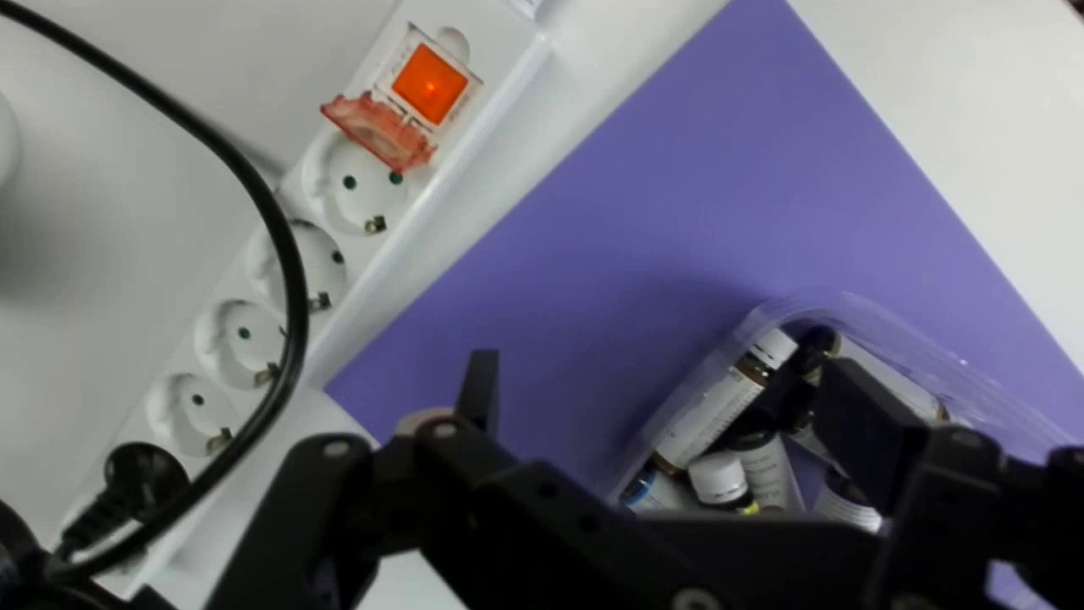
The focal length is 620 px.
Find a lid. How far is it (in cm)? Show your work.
Pixel: (716, 475)
Edge pixels: (693, 486), (742, 469)
Span in pixels = sqrt((742 - 693)**2 + (486 - 469)**2) = 52 px
Real span ~ 2.1 cm
Depth = focal length * real span / span in pixels = 620 * 2.1 / 52 = 25.0 cm
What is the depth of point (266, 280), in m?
0.26
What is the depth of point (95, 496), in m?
0.28
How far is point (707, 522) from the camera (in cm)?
9.6
